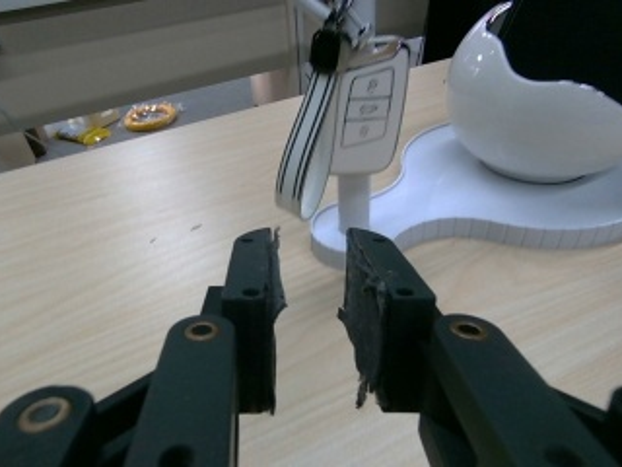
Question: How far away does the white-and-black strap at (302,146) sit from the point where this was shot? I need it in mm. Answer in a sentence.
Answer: I'd estimate 205 mm.

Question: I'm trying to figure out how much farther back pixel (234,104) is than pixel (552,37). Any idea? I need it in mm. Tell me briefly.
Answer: Close to 2016 mm.

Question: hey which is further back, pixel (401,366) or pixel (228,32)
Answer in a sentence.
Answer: It would be pixel (228,32).

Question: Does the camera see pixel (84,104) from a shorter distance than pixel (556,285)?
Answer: No

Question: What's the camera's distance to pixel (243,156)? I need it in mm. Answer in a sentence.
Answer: That's 392 mm.

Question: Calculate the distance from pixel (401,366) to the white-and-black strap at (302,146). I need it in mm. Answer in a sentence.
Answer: My estimate is 143 mm.

